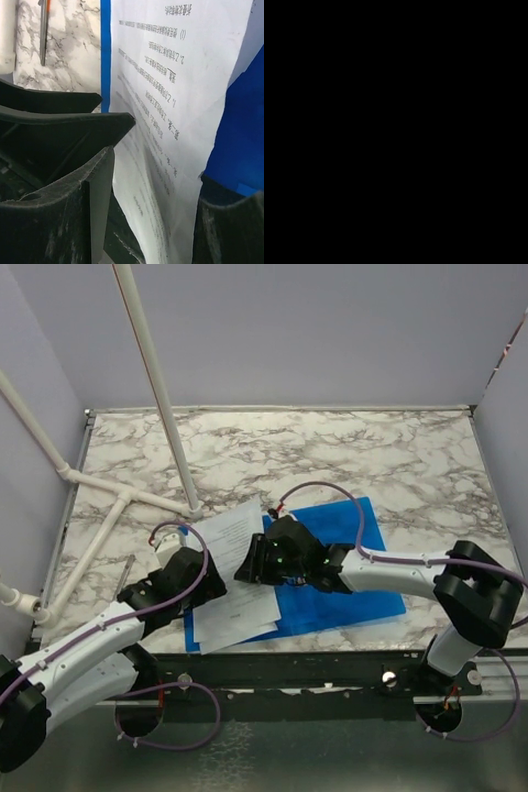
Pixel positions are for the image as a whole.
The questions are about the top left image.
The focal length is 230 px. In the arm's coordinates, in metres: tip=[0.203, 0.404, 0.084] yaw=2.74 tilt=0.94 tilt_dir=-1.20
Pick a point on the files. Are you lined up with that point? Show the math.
Files: at (186, 87)
Where the gripper would land, going straight down: (150, 150)
Gap right in the image ~ 0.039 m
Gap up in the image ~ 0.046 m
Image right, in the arm's axes = (cos(yaw), sin(yaw)) = (cos(2.74), sin(2.74)) = (-0.920, 0.391)
Image up, in the arm's axes = (-sin(yaw), cos(yaw)) = (-0.391, -0.920)
Move = gap right * image right + gap up * image up = 0.039 * (-0.920, 0.391) + 0.046 * (-0.391, -0.920) = (-0.054, -0.027) m
New position = tip + move = (0.203, 0.404) + (-0.054, -0.027) = (0.149, 0.377) m
Distance to move = sqrt((-0.054)**2 + (-0.027)**2) = 0.060 m
Lined up (within 0.02 m)? 0.060 >= 0.02, so no
